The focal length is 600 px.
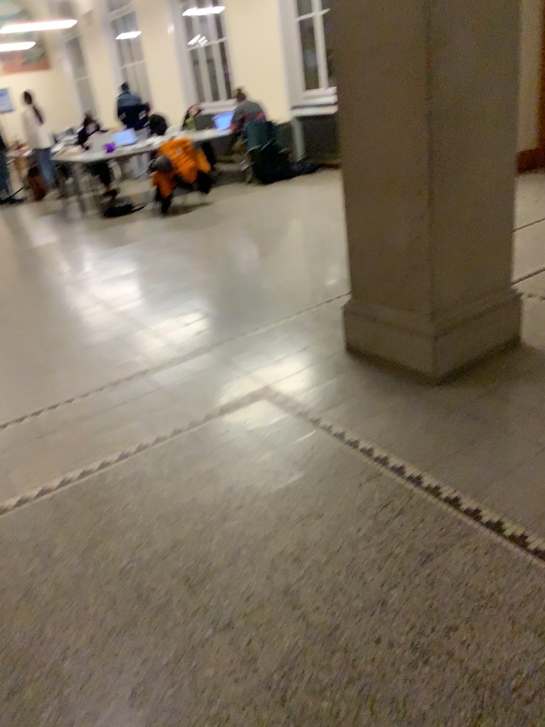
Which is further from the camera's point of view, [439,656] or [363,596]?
[363,596]

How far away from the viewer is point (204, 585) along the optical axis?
1784 millimetres

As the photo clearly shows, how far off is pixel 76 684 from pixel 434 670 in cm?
90

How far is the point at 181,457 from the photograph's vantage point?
7.94 feet

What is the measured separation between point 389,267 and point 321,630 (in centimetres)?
169

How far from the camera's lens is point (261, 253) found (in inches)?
195

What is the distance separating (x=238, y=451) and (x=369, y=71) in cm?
164

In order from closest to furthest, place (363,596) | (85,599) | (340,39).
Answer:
1. (363,596)
2. (85,599)
3. (340,39)

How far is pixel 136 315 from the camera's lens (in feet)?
13.3

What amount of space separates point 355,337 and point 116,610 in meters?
1.80

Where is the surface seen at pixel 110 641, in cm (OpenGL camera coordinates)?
(-44, -78, -164)

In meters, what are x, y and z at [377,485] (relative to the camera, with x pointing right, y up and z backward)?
(0.37, -0.45, -2.10)

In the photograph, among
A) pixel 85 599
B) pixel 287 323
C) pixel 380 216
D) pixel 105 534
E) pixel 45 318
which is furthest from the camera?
pixel 45 318

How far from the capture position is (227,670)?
151cm

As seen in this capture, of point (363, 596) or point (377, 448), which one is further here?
point (377, 448)

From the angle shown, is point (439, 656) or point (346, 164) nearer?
point (439, 656)

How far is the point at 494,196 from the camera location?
2.62 metres

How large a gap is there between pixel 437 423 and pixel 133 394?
4.82 feet

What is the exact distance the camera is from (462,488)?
2020 mm

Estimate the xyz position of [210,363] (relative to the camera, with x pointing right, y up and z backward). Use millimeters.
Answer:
(-323, -42, -3178)

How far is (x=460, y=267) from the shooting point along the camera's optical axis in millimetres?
2617

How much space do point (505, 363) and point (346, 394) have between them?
0.75 metres

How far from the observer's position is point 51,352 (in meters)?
3.68
